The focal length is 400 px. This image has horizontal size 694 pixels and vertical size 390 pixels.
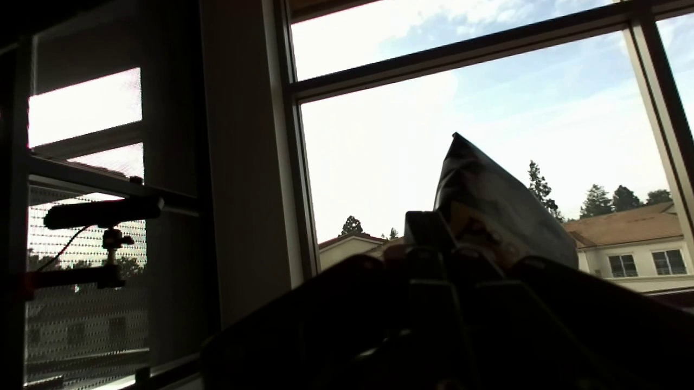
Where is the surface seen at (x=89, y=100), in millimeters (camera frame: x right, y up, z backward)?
(-649, 239, -990)

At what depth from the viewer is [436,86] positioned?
1.51 m

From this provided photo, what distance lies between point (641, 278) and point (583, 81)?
68.7 centimetres

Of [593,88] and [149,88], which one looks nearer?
[149,88]

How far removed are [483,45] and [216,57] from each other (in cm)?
98.5

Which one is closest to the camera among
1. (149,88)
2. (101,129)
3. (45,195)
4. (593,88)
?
(45,195)

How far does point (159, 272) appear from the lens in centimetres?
112.9

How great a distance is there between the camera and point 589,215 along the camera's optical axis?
1332mm

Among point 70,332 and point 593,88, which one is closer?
point 70,332

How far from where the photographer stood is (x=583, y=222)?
1.33m

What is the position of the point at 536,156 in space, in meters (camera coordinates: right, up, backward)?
(0.653, 0.141, -1.396)

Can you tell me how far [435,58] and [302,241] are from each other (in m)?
0.83

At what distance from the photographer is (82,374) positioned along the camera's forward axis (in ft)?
2.77

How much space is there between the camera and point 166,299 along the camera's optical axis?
113.5 cm

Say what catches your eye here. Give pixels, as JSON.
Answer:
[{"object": "packet", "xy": [502, 209]}]

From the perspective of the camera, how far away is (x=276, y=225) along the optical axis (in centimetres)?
133.5

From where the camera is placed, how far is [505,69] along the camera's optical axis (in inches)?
57.64

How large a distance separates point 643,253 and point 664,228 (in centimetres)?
10.8
